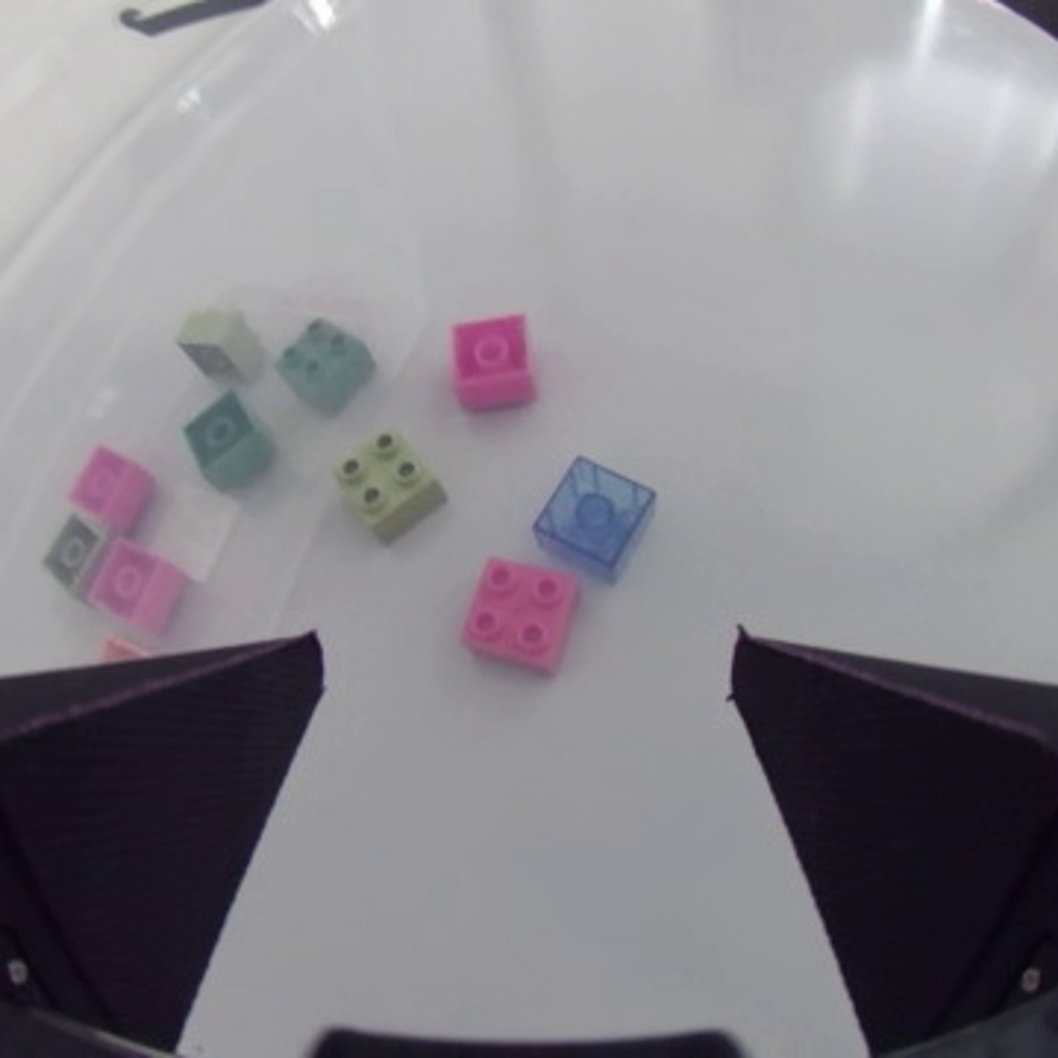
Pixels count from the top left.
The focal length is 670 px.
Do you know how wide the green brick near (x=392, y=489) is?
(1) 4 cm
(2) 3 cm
2

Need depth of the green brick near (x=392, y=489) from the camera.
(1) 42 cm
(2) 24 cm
2

